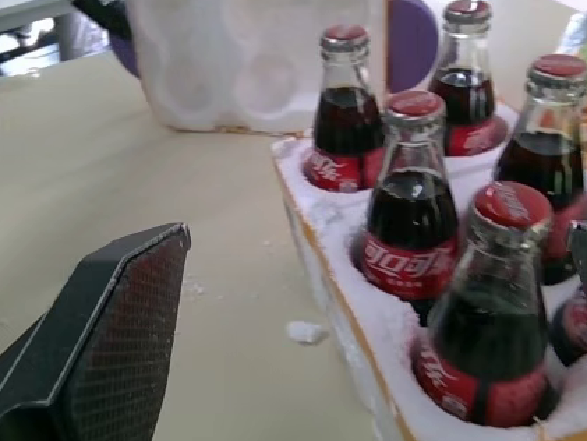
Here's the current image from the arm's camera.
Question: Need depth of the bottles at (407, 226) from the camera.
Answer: 10.4 in

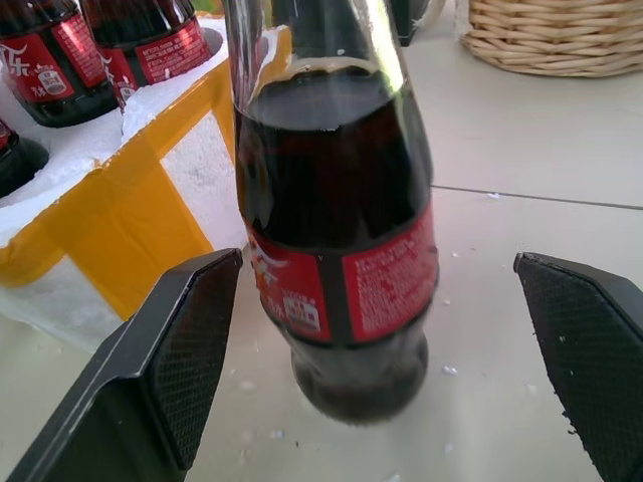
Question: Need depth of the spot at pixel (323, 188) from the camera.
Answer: 3.4 in

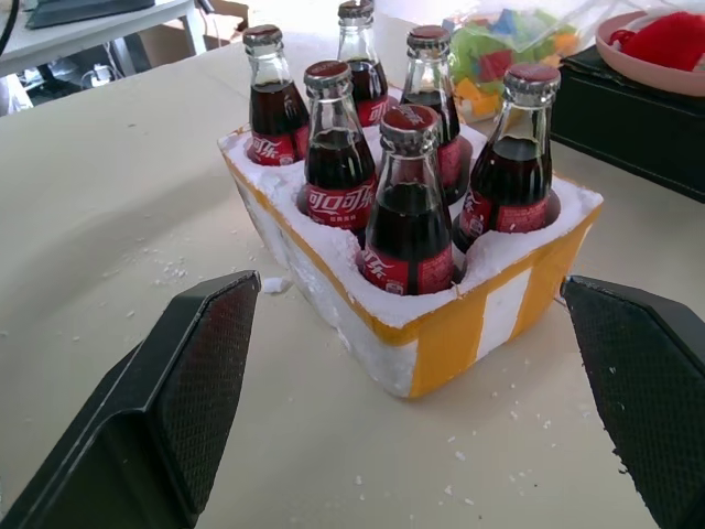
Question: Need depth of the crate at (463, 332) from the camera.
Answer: 10.0 in

